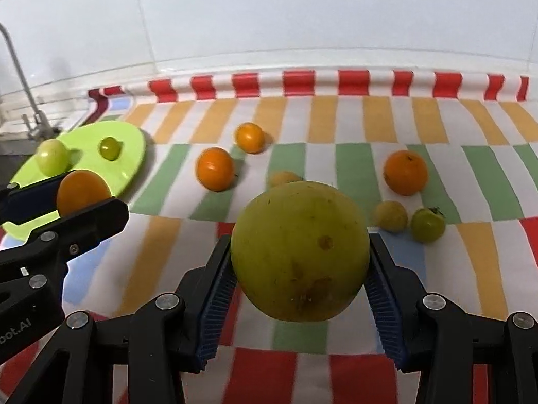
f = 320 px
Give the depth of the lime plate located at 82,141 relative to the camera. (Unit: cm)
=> 37.1 centimeters
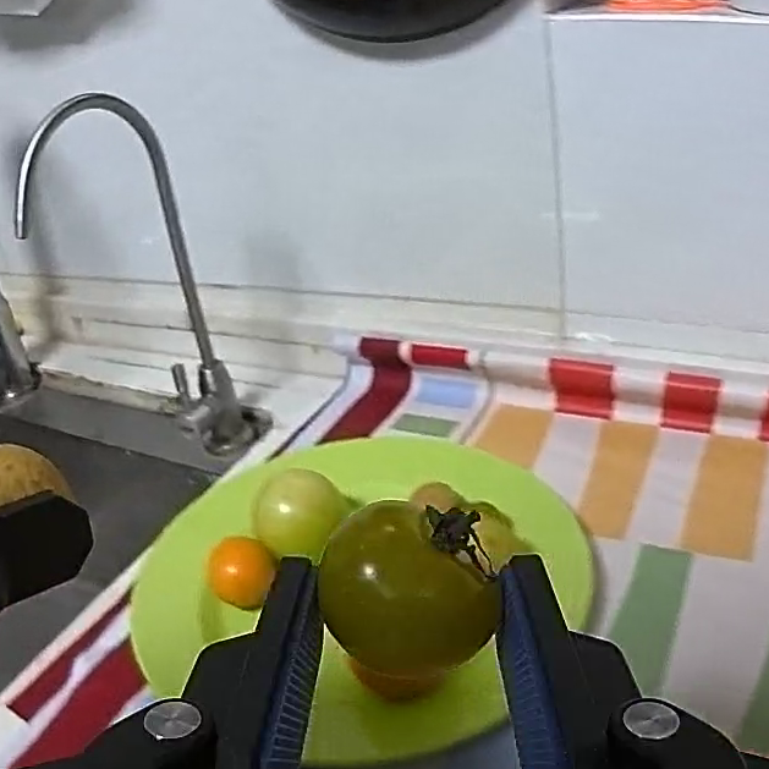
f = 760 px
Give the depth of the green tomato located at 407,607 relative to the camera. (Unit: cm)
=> 10.7 centimeters
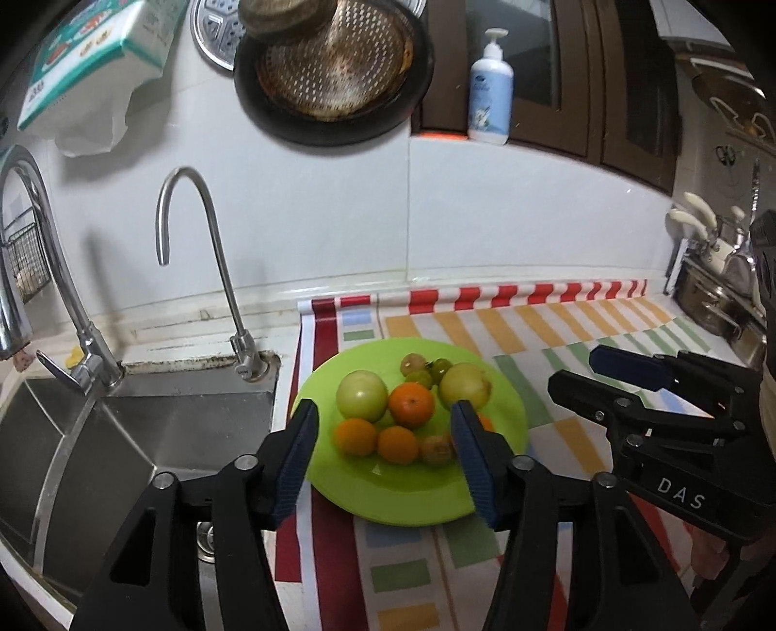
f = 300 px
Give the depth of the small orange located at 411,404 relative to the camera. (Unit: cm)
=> 24.8 centimeters
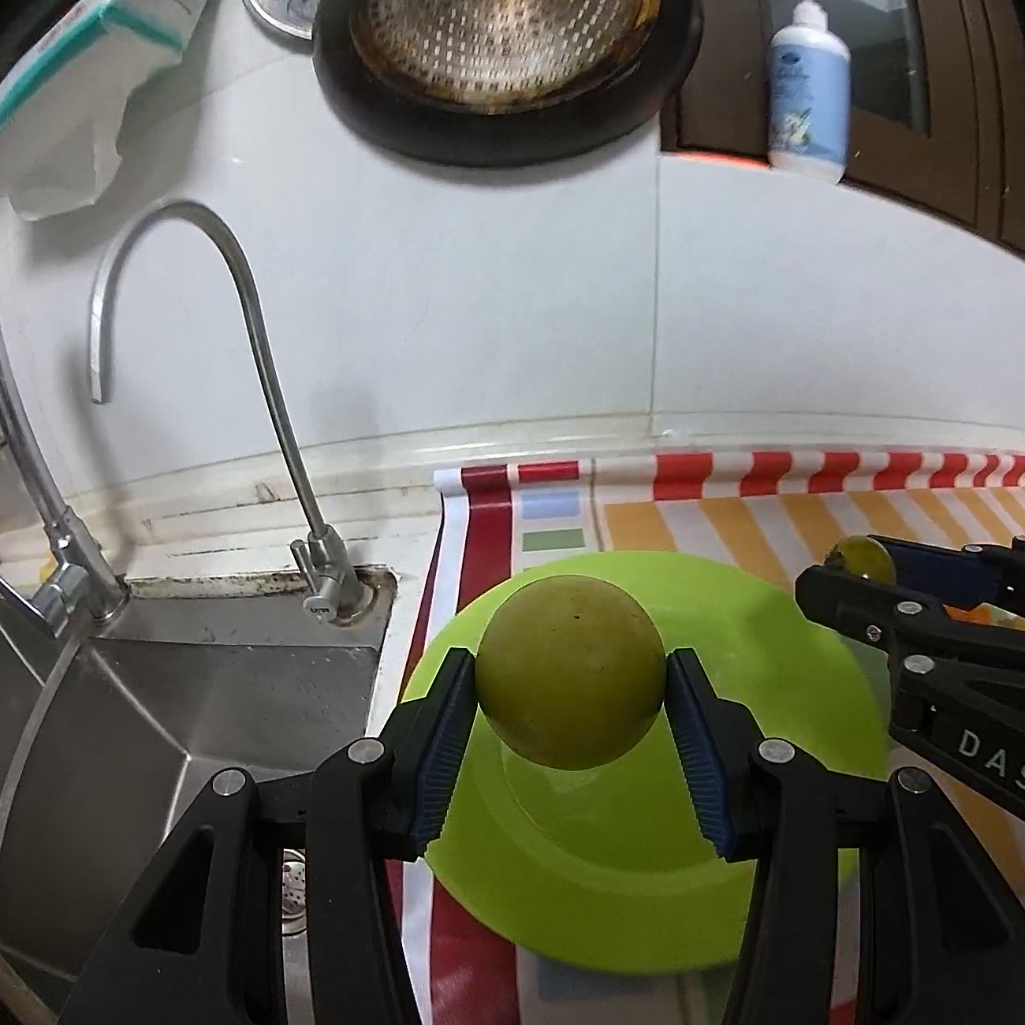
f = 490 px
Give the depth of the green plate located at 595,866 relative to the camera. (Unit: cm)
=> 15.2 centimeters
